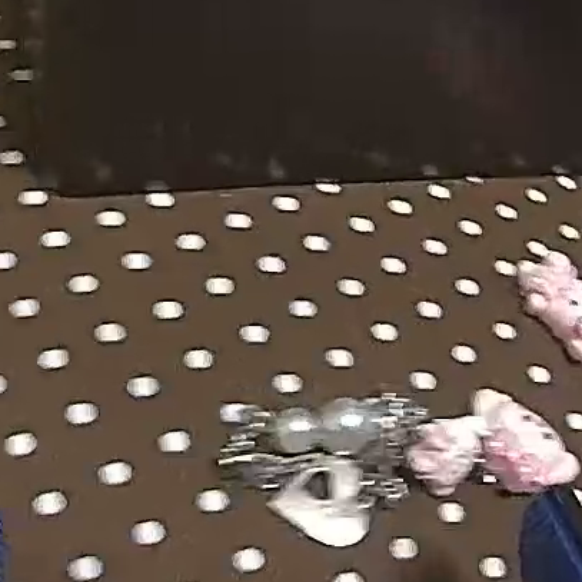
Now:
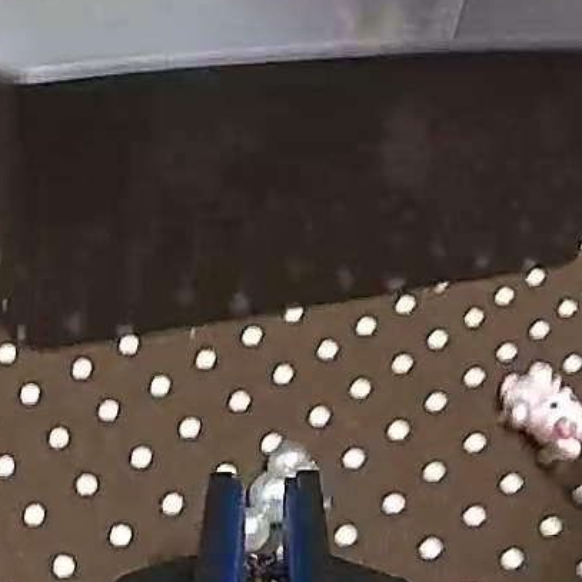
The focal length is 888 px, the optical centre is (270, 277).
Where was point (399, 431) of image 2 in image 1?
[430, 310]
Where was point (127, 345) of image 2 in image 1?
[160, 200]
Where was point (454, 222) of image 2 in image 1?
[491, 118]
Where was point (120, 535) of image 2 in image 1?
[144, 386]
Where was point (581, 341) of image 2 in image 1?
out of view
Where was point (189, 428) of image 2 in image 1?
[220, 285]
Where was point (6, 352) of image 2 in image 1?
[33, 196]
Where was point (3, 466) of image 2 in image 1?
[24, 308]
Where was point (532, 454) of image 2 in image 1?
[558, 349]
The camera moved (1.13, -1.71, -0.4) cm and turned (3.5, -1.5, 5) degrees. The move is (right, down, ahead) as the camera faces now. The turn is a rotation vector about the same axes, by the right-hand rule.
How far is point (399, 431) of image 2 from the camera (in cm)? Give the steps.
Match in image 1: (430, 310)
Lens distortion: small
With the camera's turn undone = (430, 310) rotated by (-3.5, 1.5, -5) degrees = (459, 350)
Shift in y = 350 − 431 = -81 px
Pixels from centre = 350 − 277 = 73 px
Depth = (focal length × move down − pixels from centre × move ahead) ÷ shift = (888 × (-1.71) − 73 × (-0.4)) ÷ (-81) = (-1518.48 − (-29.2)) ÷ (-81) = -1489.28 ÷ (-81) = 18.4 cm
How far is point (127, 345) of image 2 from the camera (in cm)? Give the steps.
Match in image 1: (160, 200)
Lens distortion: small
With the camera's turn undone = (160, 200) rotated by (-3.5, 1.5, -5) degrees = (180, 263)
Shift in y = 263 − 345 = -82 px
Pixels from centre = 263 − 277 = -14 px
Depth = (focal length × move down − pixels from centre × move ahead) ÷ shift = (888 × (-1.71) − (-14) × (-0.4)) ÷ (-82) = (-1518.48 − 5.6) ÷ (-82) = -1524.08 ÷ (-82) = 18.6 cm
